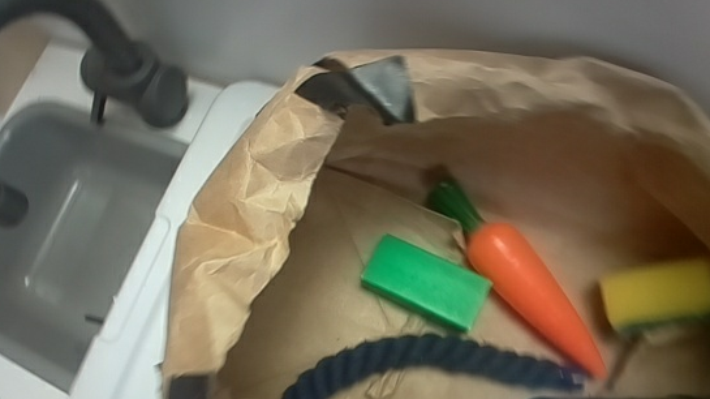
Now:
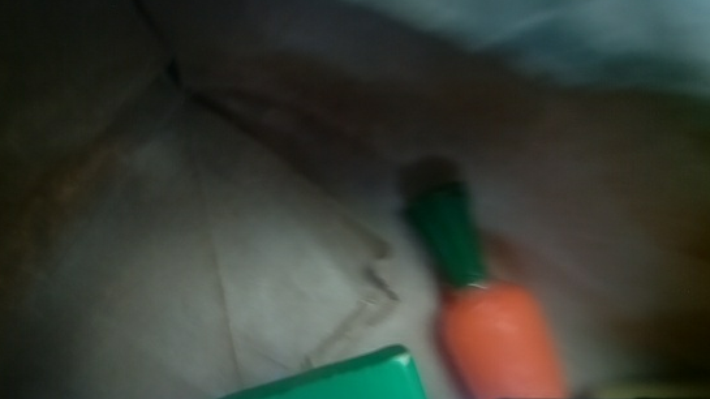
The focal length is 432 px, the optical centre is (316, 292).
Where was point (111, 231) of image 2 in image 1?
[296, 247]
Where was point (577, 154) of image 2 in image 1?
[544, 150]
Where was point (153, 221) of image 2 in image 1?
[318, 237]
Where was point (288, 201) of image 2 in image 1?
[392, 211]
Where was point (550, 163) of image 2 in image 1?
[532, 158]
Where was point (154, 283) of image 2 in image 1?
[325, 271]
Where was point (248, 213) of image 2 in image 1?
[370, 222]
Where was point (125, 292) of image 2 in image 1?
[310, 279]
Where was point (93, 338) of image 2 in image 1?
[297, 307]
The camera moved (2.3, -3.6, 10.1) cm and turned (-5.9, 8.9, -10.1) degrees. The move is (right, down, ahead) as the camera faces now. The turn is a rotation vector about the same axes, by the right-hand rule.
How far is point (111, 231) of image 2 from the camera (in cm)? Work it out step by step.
In image 1: (296, 247)
Lens distortion: small
Corrected for the turn = (296, 247) rotated by (5.9, -8.9, 10.1) degrees = (240, 191)
Shift in x = 240 - 111 = 129 px
Pixels from centre = 240 - 316 = -76 px
Depth = (focal length × move right - pixels from centre × move ahead) / shift = (432 × 2.3 - (-76) × 10.1) / 129 = (993.6 - (-767.6)) / 129 = 1761.2 / 129 = 13.7 cm
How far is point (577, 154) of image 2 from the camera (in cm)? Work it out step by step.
In image 1: (544, 150)
Lens distortion: too large to triangulate
Depth by eye ≈ 9.9 cm
